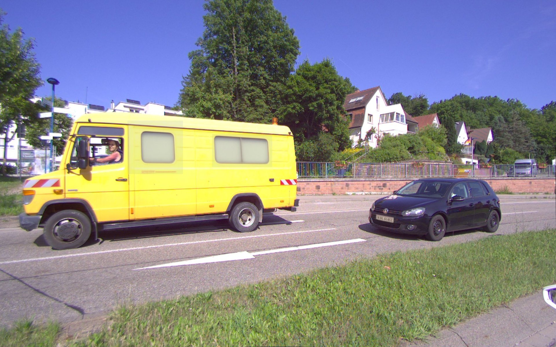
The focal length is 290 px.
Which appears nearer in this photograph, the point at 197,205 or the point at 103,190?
the point at 103,190

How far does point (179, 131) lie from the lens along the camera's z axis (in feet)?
21.5

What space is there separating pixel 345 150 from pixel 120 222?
1177 inches

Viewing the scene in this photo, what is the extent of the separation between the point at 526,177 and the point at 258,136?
1136 inches

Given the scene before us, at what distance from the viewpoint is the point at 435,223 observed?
6747 mm

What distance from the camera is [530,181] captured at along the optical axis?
2565 centimetres

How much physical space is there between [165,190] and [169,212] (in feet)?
1.57

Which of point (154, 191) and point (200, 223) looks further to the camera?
point (200, 223)

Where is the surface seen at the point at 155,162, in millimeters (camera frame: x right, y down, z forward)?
(-3113, -317, 7096)

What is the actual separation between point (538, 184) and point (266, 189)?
1186 inches

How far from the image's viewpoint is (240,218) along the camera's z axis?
293 inches

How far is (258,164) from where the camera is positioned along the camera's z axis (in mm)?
7507

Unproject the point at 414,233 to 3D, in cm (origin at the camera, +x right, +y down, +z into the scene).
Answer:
(340, 140, 719)

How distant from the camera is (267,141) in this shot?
769 centimetres

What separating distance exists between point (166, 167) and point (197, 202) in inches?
40.5

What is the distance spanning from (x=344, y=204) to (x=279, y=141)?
6629 millimetres

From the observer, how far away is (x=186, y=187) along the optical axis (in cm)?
655

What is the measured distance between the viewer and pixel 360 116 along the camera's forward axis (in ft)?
125

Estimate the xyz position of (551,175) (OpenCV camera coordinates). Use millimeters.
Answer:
(25308, -2, 26622)

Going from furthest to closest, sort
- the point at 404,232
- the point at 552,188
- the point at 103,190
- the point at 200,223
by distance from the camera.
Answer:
1. the point at 552,188
2. the point at 200,223
3. the point at 404,232
4. the point at 103,190

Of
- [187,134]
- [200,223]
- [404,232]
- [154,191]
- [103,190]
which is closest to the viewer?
[103,190]

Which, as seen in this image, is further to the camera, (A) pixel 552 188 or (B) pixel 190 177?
(A) pixel 552 188

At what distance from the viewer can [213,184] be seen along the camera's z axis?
6.89 m
